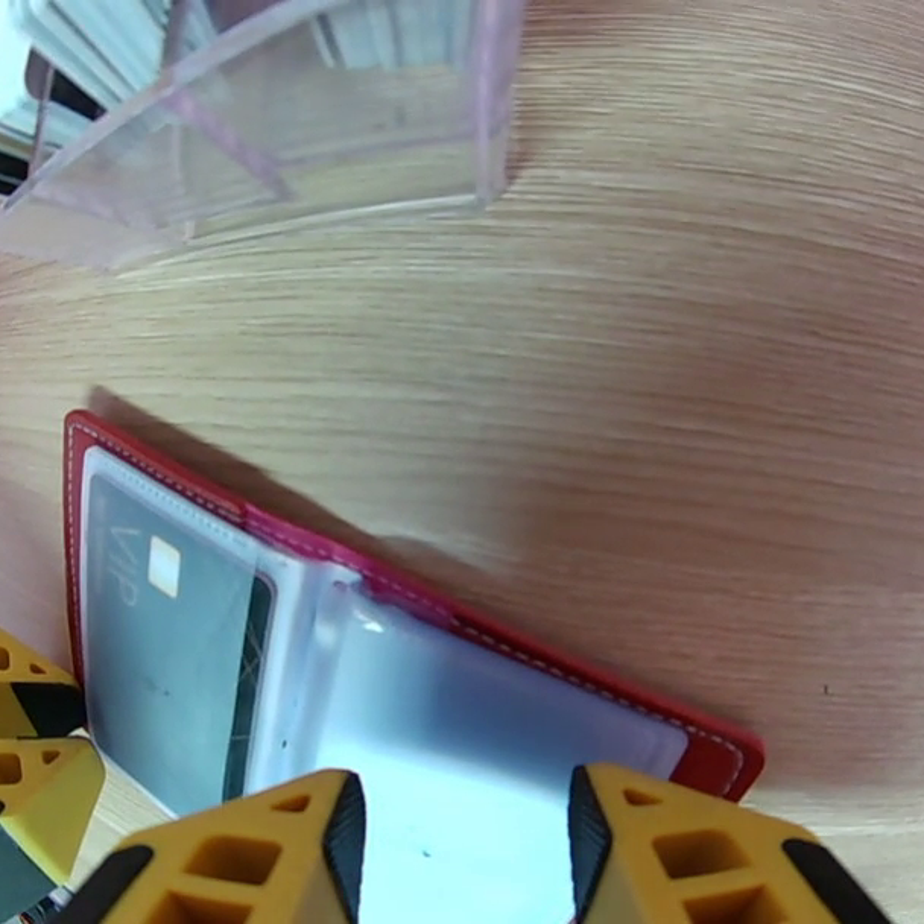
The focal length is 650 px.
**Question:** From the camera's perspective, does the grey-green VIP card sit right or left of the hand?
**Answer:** left

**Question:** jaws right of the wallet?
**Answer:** yes

